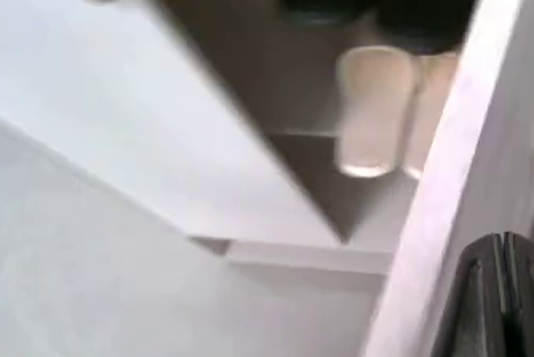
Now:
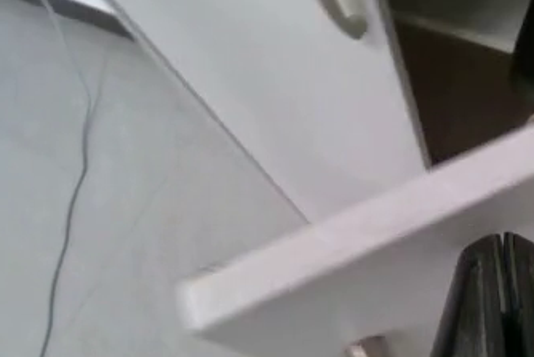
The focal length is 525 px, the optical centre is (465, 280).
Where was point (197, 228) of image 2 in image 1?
[65, 272]
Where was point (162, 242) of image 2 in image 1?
[31, 298]
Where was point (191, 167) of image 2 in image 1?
[37, 213]
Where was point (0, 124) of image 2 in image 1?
out of view
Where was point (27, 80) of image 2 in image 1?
out of view
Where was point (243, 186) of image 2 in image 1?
[101, 217]
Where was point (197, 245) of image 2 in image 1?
[71, 290]
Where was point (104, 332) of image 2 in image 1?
out of view
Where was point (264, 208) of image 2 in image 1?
[131, 233]
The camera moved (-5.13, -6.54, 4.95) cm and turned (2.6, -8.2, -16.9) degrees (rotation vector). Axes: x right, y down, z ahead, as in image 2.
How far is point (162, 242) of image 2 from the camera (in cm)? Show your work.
In image 1: (31, 298)
Lens distortion: small
Without the rotation = (31, 298) rotated by (-2.6, 8.2, 16.9) degrees = (153, 214)
Shift in y = 214 - 242 = -28 px
Pixels from centre = 214 - 280 = -66 px
Depth = (focal length * move down - pixels from centre * move ahead) / shift = (525 * (-6.54) - (-66) * 4.95) / (-28) = (-3433.5 - (-326.7)) / (-28) = -3106.8 / (-28) = 111.0 cm
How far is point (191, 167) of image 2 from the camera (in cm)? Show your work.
In image 1: (37, 213)
Lens distortion: small
Without the rotation = (37, 213) rotated by (-2.6, 8.2, 16.9) degrees = (181, 143)
Shift in y = 143 - 167 = -24 px
Pixels from centre = 143 - 280 = -137 px
Depth = (focal length * move down - pixels from centre * move ahead) / shift = (525 * (-6.54) - (-137) * 4.95) / (-24) = (-3433.5 - (-678.15)) / (-24) = -2755.35 / (-24) = 114.8 cm
